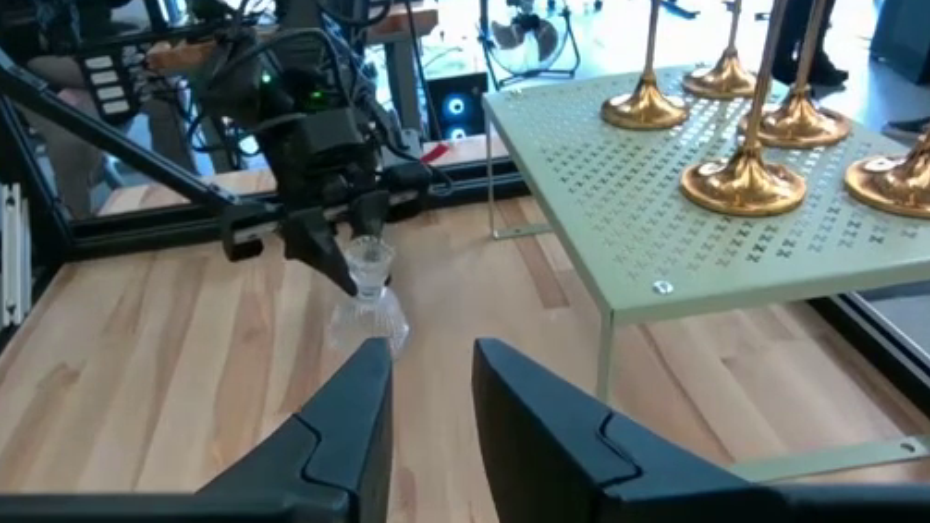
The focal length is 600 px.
Relative to the gripper's current aim, how far over and up or down is the short gold candlestick at [803, 124], in centimeters? Round it. right 27 / up 1
What is the lateral distance, with direction, from the gripper tips to the tall gold candlestick at [917, 185], in centimeters? Round it. right 27
left or right for the matt pale-green perforated metal stand at [675, 261] right
How far in front of the tool tip does the short gold candlestick at [803, 124] sit along the approach axis, ignoring sideways offset, in centimeters? Round it. 31
After going 40 centimetres forward, am I still short of the matt pale-green perforated metal stand at [675, 261]? no
